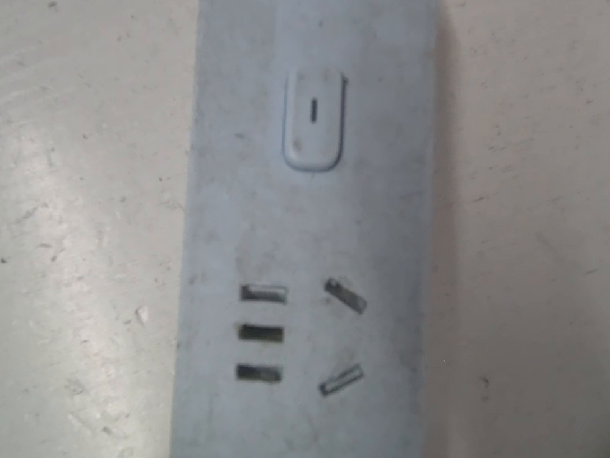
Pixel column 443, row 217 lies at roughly 11.0 cm from the camera.
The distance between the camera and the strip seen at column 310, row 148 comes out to 8.1 cm.
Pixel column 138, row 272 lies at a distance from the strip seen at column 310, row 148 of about 5.0 cm.
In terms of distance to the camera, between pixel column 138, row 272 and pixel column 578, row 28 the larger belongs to pixel column 578, row 28.
